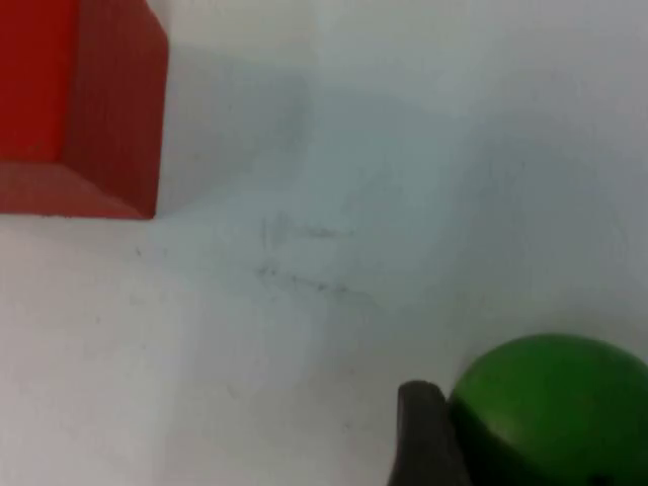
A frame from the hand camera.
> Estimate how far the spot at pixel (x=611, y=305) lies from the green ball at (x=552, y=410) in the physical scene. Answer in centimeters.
5.7 cm
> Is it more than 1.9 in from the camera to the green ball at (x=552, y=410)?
yes
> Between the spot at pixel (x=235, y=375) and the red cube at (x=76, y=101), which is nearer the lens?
the red cube at (x=76, y=101)
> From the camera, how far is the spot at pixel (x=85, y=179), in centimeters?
11.2 cm
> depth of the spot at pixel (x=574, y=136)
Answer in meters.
0.149 m
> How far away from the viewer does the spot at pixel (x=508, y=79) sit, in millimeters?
152 mm
